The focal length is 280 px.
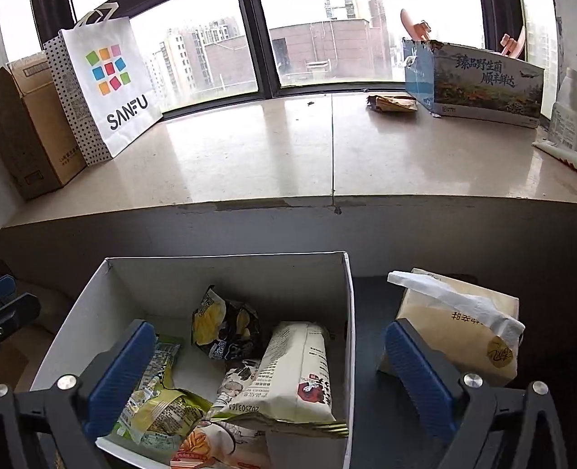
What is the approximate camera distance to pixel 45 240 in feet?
1.488

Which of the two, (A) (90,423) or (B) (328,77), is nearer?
(A) (90,423)

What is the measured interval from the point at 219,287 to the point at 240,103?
25.67 inches

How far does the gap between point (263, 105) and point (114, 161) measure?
0.412m

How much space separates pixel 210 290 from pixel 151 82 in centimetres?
82.5

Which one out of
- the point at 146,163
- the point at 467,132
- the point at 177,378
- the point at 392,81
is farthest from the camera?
the point at 392,81

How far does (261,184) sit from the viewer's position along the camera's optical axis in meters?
0.346

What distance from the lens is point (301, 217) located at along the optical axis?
32.4cm

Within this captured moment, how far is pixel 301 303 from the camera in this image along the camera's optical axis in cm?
28.5

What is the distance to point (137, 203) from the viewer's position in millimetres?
368

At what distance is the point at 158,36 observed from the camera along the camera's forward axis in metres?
0.656

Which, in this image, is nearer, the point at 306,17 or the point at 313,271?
the point at 313,271

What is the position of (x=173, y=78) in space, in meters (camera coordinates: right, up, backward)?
(-0.372, 0.525, -0.763)

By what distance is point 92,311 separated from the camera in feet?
0.855

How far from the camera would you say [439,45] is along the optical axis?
1.269ft

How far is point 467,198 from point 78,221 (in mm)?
590

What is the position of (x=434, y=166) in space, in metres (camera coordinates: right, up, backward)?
(0.194, 0.090, -0.326)

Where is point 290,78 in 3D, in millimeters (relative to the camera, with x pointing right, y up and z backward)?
(13, 465, -738)

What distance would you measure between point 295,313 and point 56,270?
0.645m

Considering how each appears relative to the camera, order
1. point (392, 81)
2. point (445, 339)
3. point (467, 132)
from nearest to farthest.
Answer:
point (445, 339) < point (467, 132) < point (392, 81)

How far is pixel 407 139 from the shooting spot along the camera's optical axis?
39.9 cm

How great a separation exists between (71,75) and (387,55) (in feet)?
2.799
